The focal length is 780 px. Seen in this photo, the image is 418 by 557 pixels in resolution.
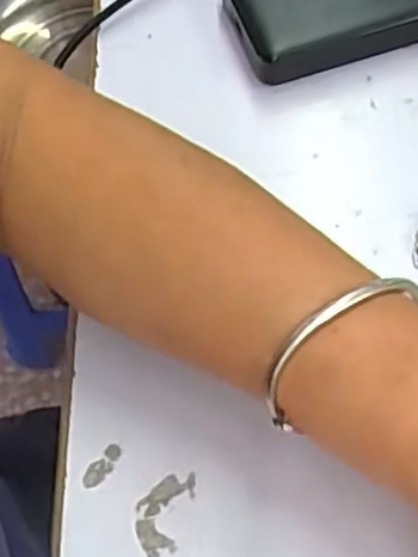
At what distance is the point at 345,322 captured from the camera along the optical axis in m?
0.254

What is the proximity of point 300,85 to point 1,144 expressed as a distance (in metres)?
0.179

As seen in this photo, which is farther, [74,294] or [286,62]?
[286,62]

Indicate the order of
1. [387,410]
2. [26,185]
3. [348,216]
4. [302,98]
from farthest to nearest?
1. [302,98]
2. [348,216]
3. [26,185]
4. [387,410]

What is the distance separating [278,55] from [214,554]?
0.729ft

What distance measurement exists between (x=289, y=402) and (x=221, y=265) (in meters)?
0.050

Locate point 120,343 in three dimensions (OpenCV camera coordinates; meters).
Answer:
(-0.036, 0.026, 0.332)

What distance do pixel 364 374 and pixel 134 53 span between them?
238 millimetres

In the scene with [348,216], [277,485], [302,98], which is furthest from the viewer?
[302,98]

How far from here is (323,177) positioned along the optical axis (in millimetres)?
366

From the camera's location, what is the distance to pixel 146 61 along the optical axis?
1.347 ft

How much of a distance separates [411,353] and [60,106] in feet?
0.470

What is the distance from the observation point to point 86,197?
0.887 feet

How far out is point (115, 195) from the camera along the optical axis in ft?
0.884

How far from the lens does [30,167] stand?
0.268m

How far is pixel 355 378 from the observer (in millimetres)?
249

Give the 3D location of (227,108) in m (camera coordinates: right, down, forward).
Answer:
(0.009, -0.086, 0.393)

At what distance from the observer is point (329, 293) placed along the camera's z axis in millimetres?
257

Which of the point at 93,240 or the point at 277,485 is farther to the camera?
the point at 277,485

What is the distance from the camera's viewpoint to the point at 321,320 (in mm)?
254

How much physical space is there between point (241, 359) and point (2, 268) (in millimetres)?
825

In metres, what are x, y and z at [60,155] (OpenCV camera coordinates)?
(-0.050, -0.041, 0.266)

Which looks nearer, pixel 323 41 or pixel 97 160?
pixel 97 160
